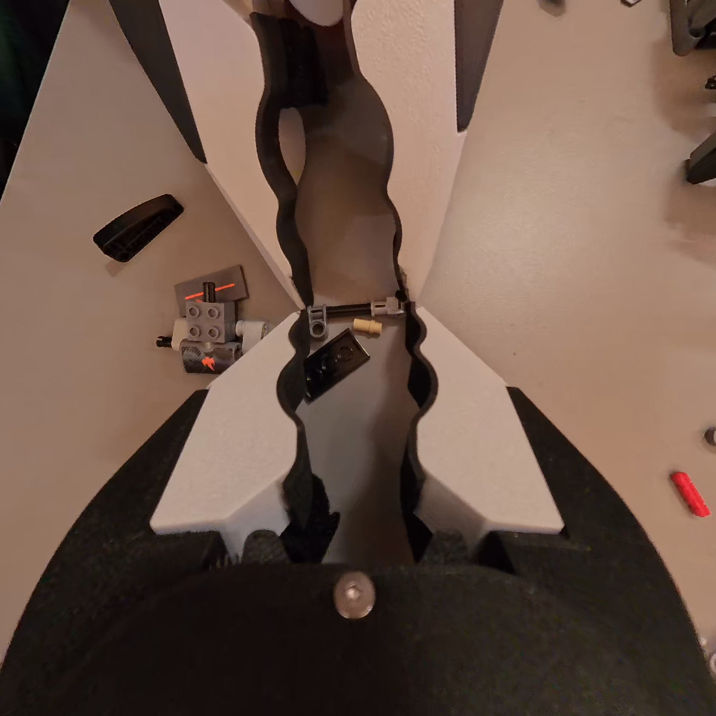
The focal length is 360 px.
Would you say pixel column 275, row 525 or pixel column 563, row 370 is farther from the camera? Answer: pixel column 563, row 370
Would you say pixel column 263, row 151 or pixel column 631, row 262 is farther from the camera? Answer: pixel column 631, row 262
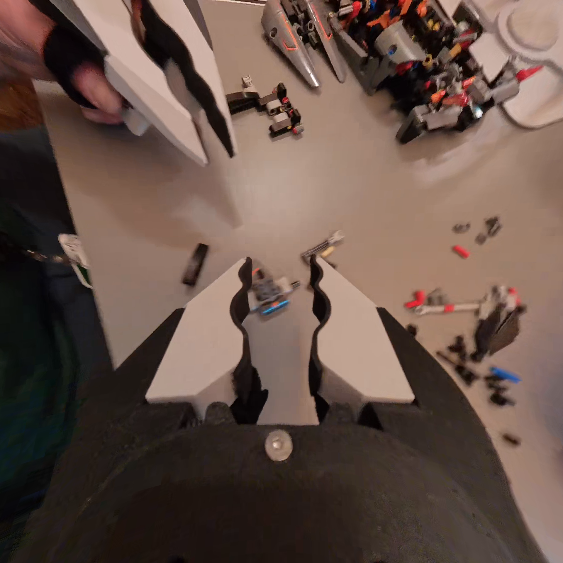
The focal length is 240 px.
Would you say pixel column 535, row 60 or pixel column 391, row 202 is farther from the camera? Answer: pixel column 535, row 60
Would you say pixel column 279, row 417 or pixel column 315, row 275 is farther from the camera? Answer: pixel column 279, row 417
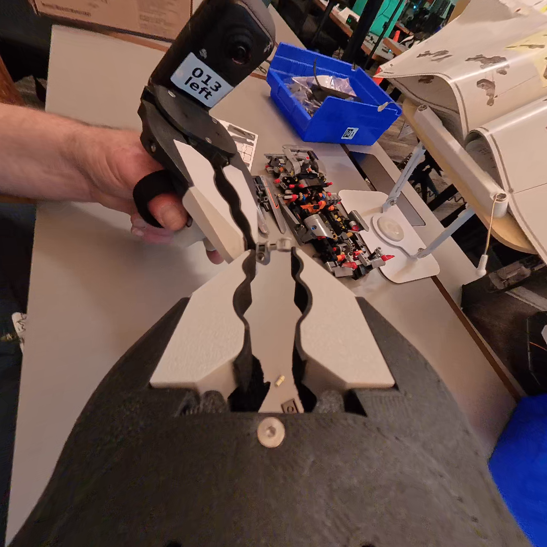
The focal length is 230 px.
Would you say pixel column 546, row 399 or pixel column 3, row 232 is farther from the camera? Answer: pixel column 546, row 399
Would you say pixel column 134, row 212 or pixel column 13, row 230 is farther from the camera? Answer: pixel column 13, row 230
